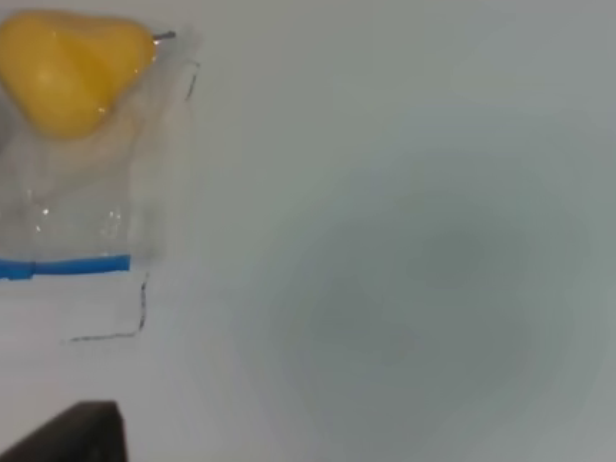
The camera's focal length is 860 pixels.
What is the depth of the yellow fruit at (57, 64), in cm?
54.9
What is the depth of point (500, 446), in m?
0.41
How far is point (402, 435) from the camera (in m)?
0.41
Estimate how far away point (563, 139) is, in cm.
54.3
